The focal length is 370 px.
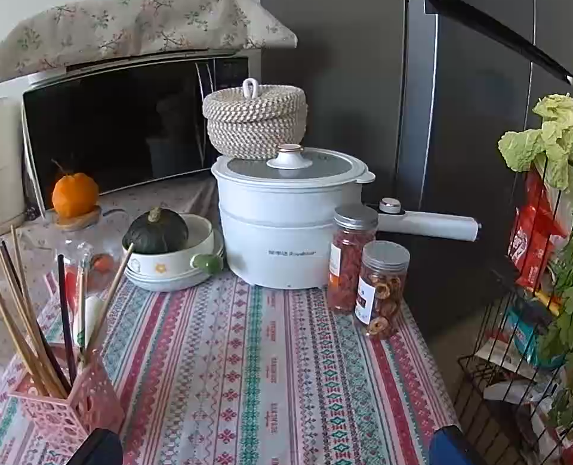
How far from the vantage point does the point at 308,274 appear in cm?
53.4

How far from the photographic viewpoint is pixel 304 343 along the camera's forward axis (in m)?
0.46

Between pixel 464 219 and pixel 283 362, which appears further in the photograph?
pixel 464 219

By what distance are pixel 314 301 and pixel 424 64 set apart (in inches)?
17.92

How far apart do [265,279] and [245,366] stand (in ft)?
0.51

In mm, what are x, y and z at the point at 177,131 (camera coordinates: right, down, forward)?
(-213, -213, 705)

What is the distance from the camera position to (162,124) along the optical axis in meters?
0.68

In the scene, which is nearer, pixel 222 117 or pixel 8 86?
pixel 222 117

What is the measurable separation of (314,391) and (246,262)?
0.756 ft

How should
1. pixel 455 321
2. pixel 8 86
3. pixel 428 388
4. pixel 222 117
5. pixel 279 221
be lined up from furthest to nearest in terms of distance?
pixel 455 321
pixel 8 86
pixel 222 117
pixel 279 221
pixel 428 388

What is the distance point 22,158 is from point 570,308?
36.18 inches

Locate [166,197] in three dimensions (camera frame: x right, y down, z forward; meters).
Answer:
(-0.256, -0.084, 0.769)

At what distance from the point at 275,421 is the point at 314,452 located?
0.185ft

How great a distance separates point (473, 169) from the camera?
0.72m

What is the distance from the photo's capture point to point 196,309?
0.52 meters

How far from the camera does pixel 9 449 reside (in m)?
0.27

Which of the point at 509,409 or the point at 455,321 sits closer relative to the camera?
the point at 509,409

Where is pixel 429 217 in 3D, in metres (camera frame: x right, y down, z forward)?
(0.232, -0.033, 0.574)

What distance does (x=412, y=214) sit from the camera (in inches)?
22.79

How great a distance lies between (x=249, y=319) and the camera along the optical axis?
49.6cm

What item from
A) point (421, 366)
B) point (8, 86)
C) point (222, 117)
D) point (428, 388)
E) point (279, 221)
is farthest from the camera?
point (8, 86)

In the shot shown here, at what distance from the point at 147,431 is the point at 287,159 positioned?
414 mm

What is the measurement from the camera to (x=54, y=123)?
1.818 feet
